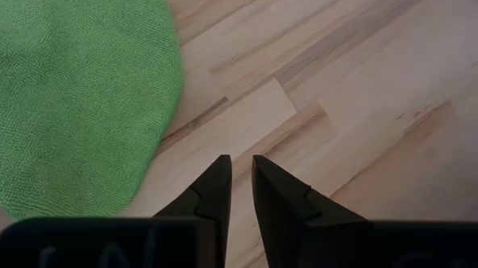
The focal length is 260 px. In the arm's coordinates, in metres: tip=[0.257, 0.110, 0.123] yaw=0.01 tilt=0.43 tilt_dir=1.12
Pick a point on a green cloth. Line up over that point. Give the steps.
Green cloth: pixel (72, 73)
Spot straight below the gripper: (203, 150)
Gap right in the image ≈ -0.110 m
Gap up in the image ≈ 0.066 m
Image right, in the arm's axes = (cos(yaw), sin(yaw)) = (cos(0.01), sin(0.01)) = (1.000, 0.010)
Image up, in the arm's axes = (-sin(yaw), cos(yaw)) = (-0.010, 1.000)
Move = gap right · image right + gap up · image up = -0.110 · (1.000, 0.010) + 0.066 · (-0.010, 1.000) = (-0.111, 0.065) m
Goal = tip + move = (0.257, 0.110) + (-0.111, 0.065) = (0.146, 0.175) m
Distance to move = √((-0.111)² + 0.065²) = 0.129 m
Lined up already (within 0.02 m)? 0.129 ≥ 0.02, so no
